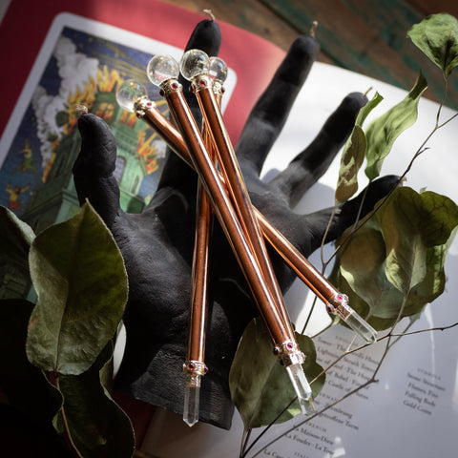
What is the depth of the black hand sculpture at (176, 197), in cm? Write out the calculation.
Endpoints: (214, 20), (214, 425)
True size ≈ 31.8 cm
Size in the image = 425 - 20 = 405 px
Focal length ≈ 530 px
Distance from the camera = focal length · true size / size in the image = 530 · 31.8 / 405 = 41.6 cm
